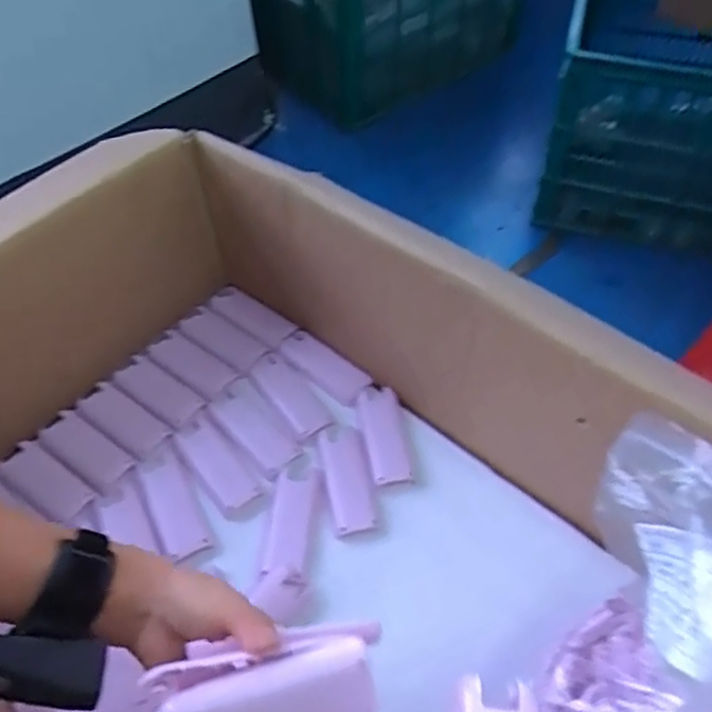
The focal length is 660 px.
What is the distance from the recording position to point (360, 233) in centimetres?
53.9

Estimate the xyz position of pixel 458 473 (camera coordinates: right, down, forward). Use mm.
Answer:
(94, 108, 609)

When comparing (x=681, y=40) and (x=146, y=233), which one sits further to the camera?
(x=681, y=40)

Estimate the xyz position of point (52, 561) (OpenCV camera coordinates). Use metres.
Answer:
(-0.177, 0.119, 0.383)

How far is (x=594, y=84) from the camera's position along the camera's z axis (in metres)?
1.188

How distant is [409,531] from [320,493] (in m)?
0.086

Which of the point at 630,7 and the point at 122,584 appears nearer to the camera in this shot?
the point at 122,584

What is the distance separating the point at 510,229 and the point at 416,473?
0.980m

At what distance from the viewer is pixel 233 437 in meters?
0.630

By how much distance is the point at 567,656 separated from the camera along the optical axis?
1.349 feet

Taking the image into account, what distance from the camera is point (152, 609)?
0.396m

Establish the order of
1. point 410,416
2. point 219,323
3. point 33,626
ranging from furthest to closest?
point 219,323 → point 410,416 → point 33,626

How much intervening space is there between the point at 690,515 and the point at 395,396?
0.353 meters

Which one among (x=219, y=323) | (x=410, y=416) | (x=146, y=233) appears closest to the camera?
(x=146, y=233)

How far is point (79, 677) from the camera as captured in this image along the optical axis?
35.9cm

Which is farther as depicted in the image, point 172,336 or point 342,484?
point 172,336

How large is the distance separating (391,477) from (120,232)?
313 mm

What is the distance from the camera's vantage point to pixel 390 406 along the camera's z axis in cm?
64.7

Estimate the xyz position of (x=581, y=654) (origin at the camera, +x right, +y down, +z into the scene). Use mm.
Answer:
(142, 188, 414)

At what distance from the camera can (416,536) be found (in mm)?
571

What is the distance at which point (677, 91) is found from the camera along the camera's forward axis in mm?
1157

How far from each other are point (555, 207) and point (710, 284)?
344mm

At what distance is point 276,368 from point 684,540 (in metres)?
0.431
